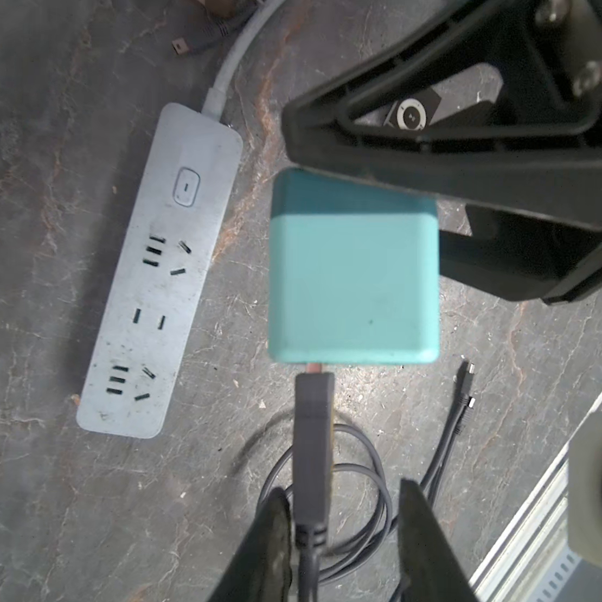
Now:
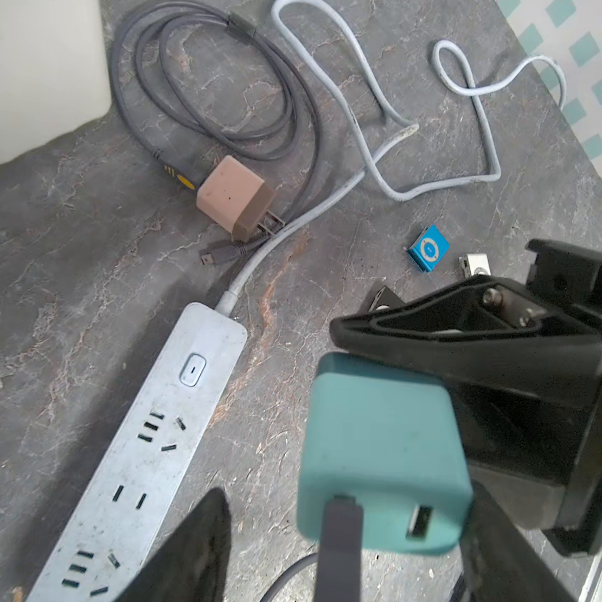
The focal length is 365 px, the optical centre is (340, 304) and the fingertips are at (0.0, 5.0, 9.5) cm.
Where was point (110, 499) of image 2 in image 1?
[130, 321]
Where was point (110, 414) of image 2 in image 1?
[112, 241]
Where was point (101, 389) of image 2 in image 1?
[97, 216]
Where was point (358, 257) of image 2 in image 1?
[377, 33]
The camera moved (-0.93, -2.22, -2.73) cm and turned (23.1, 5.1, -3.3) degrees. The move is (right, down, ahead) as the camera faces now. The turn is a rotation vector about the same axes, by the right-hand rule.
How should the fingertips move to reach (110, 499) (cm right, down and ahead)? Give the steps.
Match in image 1: (130, 321)
Lens distortion: small
Corrected for the turn = (130, 321) rotated by (-23.1, -5.1, 3.3) degrees = (53, 470)
Shift in x = 53 - 110 = -57 px
Pixels from centre = 53 - 340 = -287 px
Depth = (focal length * move right - pixels from centre * move ahead) / shift = (365 * (-0.93) - (-287) * (-2.73)) / (-57) = (-339.45 - 783.51) / (-57) = -1122.96 / (-57) = 19.7 cm
Right of the camera: about -12.5 cm
Down from the camera: about 10.0 cm
Offset = (right, down, depth) - fingertips = (-12.5, 10.0, 19.7) - (0.0, 5.0, 9.5) = (-12.5, 5.0, 10.2) cm
Would the fingertips close on that exact spot? no
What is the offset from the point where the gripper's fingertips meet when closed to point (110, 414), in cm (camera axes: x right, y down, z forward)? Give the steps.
Match in image 1: (112, 241)
Lens distortion: small
Corrected for the turn = (112, 241) rotated by (-23.1, -5.1, 3.3) degrees = (63, 376)
Shift in x = 63 - 110 = -47 px
Pixels from centre = 63 - 340 = -277 px
Depth = (focal length * move right - pixels from centre * move ahead) / shift = (365 * (-0.93) - (-277) * (-2.73)) / (-47) = (-339.45 - 756.21) / (-47) = -1095.66 / (-47) = 23.3 cm
Right of the camera: about -14.7 cm
Down from the camera: about 6.6 cm
Offset = (right, down, depth) - fingertips = (-14.7, 6.6, 23.3) - (0.0, 5.0, 9.5) = (-14.7, 1.6, 13.8) cm
Would the fingertips close on that exact spot? no
